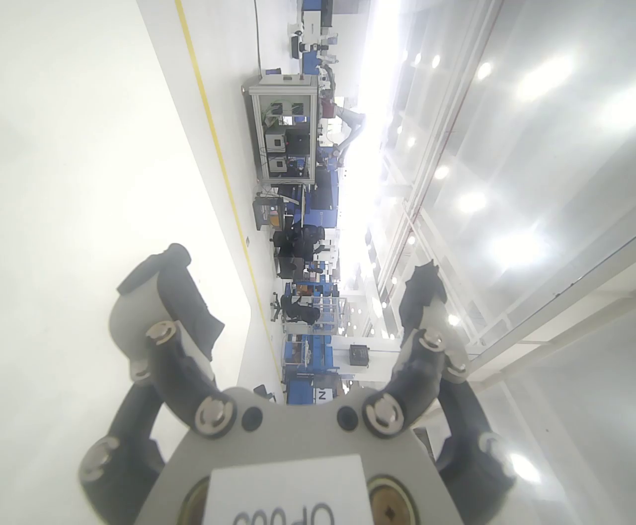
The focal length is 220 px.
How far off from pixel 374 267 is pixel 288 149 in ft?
20.80

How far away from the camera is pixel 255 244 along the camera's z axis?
11.326 feet

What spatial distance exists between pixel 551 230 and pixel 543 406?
3187mm

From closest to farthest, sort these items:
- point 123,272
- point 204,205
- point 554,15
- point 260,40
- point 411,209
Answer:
point 123,272 < point 204,205 < point 260,40 < point 554,15 < point 411,209

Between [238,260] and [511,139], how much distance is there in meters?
5.58

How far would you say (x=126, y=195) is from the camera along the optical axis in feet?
1.02

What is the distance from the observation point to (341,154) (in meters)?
3.71

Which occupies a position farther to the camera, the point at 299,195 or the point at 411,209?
the point at 411,209

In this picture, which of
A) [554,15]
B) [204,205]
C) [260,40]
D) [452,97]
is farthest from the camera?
[452,97]

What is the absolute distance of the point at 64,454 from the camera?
240 mm

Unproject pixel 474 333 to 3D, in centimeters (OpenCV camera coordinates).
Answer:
(398.4, 172.6, 524.3)

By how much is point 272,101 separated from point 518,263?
5.07m

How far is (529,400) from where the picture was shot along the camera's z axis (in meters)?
4.26

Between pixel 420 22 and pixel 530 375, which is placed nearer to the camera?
pixel 530 375

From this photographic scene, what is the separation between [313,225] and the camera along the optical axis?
4.99 m

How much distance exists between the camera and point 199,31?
5.680ft

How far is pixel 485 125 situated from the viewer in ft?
16.08

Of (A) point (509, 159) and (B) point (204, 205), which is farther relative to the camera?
(A) point (509, 159)

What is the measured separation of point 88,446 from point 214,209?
203.0 centimetres

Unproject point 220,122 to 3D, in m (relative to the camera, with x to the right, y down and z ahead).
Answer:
(-0.818, -1.334, 2.134)

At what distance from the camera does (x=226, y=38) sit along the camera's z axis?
7.213 feet

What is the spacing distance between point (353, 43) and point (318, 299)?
726.0 centimetres

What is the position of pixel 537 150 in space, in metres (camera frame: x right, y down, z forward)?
(4.012, -1.911, 3.840)
